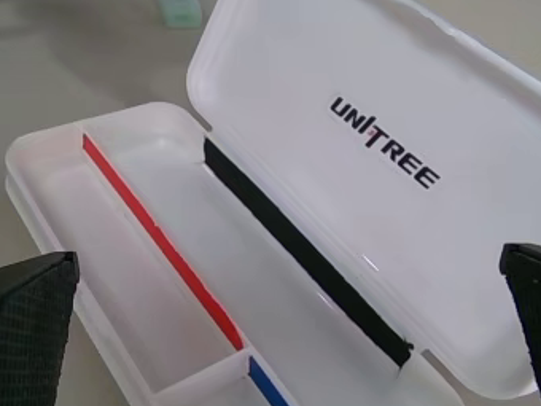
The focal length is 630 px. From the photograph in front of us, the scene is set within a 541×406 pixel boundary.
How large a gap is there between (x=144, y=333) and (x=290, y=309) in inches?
2.11

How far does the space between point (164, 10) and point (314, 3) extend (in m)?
0.18

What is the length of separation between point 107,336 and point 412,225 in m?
0.11

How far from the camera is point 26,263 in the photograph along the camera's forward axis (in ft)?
0.31

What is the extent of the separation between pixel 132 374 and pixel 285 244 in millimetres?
83

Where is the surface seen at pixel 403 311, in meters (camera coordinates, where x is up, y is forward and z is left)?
(-0.037, 0.214, -0.045)

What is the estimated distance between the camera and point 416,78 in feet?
0.68

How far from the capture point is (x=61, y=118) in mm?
305

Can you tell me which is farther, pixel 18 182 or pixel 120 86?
pixel 120 86

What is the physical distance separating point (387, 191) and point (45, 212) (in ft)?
0.45

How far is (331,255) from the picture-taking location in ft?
0.76

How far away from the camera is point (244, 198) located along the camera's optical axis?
258mm

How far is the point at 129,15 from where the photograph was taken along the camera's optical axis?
1.254 feet

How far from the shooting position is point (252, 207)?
0.25 metres

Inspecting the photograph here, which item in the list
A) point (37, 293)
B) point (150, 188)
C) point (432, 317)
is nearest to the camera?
point (37, 293)

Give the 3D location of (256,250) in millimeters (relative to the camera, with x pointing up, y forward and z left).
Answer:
(-19, 250, 5)

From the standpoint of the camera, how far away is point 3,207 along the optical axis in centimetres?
25.6

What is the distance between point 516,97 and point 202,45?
0.14 meters

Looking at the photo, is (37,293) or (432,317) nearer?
(37,293)

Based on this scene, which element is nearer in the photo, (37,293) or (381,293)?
(37,293)

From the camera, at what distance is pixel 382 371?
0.21m

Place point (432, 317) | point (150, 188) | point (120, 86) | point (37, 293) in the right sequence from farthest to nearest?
point (120, 86)
point (150, 188)
point (432, 317)
point (37, 293)

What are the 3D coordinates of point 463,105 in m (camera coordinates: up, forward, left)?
(0.030, 0.198, -0.060)
